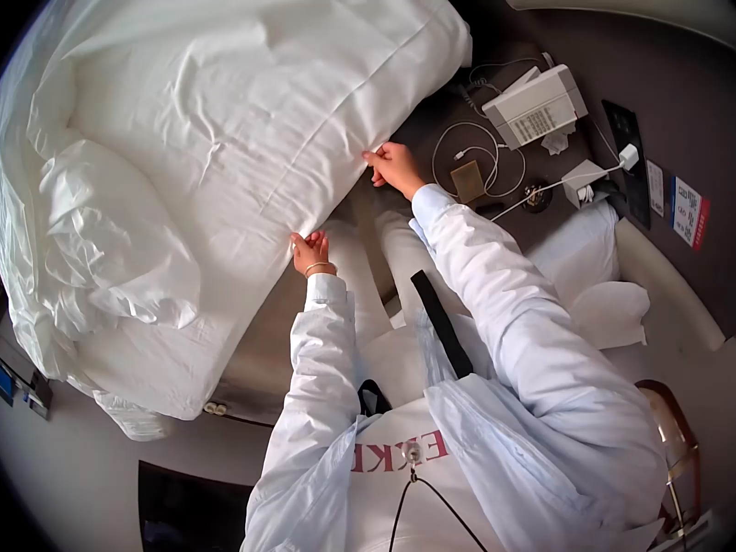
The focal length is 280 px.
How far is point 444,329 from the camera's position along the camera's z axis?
0.475 metres

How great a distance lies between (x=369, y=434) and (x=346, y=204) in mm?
728

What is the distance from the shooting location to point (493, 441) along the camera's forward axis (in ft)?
0.573

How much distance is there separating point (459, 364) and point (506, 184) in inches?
16.90

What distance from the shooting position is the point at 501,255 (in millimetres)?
303

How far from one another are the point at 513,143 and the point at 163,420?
2.411 metres

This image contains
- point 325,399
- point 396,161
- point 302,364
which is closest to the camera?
point 325,399

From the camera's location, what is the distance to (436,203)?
0.373 m

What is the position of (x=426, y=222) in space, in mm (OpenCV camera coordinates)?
(81, -75, 385)

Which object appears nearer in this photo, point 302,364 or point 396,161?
point 302,364

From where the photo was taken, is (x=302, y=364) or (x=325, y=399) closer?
(x=325, y=399)

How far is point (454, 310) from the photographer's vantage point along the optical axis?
47.7cm

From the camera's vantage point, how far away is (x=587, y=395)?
150 millimetres

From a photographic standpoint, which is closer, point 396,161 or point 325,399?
point 325,399

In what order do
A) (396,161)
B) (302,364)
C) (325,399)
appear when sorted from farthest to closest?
1. (396,161)
2. (302,364)
3. (325,399)

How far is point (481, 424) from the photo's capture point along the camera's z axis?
19.4cm

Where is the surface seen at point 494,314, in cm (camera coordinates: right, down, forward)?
(13.6, 4.2, 28.2)

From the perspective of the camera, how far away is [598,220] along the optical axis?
0.651 meters

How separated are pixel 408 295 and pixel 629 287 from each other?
1.056 meters

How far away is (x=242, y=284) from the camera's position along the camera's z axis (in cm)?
60.4

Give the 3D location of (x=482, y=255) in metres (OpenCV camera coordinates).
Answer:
(0.137, -0.025, 0.317)

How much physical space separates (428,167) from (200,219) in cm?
47.3

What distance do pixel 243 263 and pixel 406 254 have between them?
356mm
